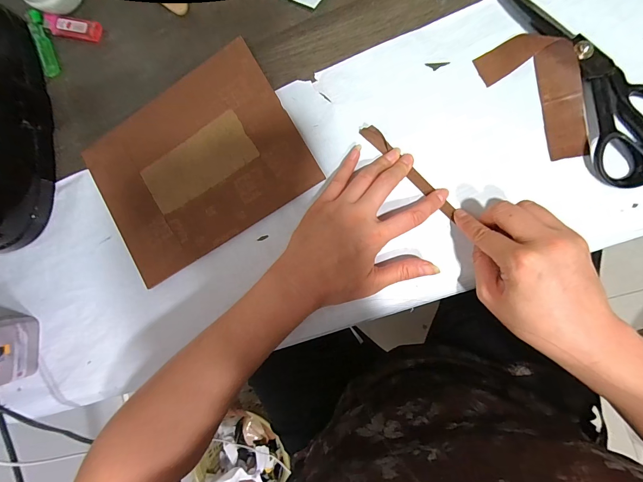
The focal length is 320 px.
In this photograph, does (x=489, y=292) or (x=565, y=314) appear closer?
(x=565, y=314)

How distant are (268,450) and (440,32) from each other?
0.90 metres

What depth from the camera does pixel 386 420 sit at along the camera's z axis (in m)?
0.32

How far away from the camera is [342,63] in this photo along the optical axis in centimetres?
34.0

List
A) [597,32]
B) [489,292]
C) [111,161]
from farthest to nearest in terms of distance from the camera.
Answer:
[111,161]
[597,32]
[489,292]

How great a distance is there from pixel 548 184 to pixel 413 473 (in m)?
0.27

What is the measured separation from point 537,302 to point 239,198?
11.07 inches

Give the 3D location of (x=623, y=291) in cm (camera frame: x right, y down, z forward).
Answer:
(83.4, 13.9, 91.5)

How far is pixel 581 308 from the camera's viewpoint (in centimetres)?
23.5

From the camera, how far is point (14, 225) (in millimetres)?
367

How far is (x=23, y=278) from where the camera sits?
1.262 ft

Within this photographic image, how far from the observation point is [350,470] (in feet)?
0.80

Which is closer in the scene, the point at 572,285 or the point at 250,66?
the point at 572,285

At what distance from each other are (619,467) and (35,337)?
55.5 centimetres

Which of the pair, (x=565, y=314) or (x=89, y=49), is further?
(x=89, y=49)

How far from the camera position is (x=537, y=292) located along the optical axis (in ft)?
0.77

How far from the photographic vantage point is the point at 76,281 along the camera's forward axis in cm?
37.4

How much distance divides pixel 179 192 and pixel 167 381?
0.646ft

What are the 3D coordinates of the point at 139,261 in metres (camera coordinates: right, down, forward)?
(-0.207, 0.023, 0.360)

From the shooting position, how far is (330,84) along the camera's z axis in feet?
1.11

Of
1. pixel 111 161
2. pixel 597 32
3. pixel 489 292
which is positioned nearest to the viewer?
pixel 489 292

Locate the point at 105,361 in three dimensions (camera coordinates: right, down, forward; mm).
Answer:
(-251, 140, 365)

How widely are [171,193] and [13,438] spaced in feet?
1.19
